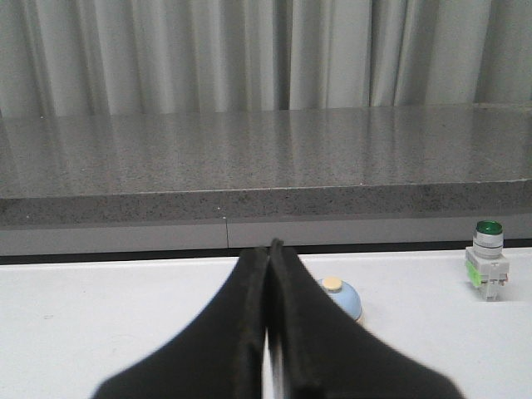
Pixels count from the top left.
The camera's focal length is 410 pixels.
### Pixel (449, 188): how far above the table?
about 3.6 inches

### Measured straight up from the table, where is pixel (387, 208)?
about 2.5 inches

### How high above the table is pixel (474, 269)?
about 1.3 inches

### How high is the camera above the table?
about 10.7 inches

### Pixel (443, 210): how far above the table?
about 2.3 inches

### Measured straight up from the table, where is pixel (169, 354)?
about 8.8 inches

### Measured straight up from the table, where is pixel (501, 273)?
about 1.4 inches

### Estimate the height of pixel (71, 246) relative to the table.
about 0.8 inches

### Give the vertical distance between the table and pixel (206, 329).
about 8.7 inches

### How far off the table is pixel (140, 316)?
about 0.0 inches

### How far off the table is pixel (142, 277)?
about 0.0 inches

